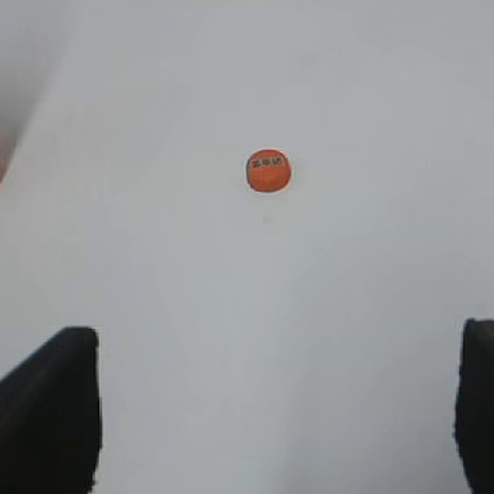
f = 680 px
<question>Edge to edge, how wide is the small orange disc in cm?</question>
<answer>2.9</answer>
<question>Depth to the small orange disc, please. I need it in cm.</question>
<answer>45.1</answer>
